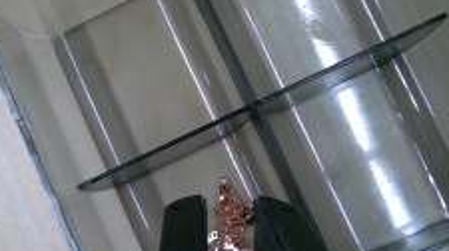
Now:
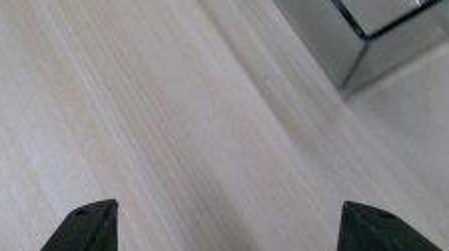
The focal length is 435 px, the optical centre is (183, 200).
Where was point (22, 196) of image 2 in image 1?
out of view
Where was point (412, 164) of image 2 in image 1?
out of view
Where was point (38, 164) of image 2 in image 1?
out of view
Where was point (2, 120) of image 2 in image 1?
out of view
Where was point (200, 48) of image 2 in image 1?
out of view
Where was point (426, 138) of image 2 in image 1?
out of view
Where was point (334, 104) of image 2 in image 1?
out of view
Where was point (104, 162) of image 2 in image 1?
out of view
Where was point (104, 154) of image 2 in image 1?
out of view
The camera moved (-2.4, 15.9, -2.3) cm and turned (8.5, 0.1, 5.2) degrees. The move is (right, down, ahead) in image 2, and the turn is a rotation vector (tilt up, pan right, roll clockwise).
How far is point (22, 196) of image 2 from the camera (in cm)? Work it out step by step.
Match in image 1: out of view, so can't triangulate
Estimated depth ≈ 16.4 cm
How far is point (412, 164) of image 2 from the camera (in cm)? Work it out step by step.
Match in image 1: out of view, so can't triangulate
Estimated depth ≈ 15.1 cm
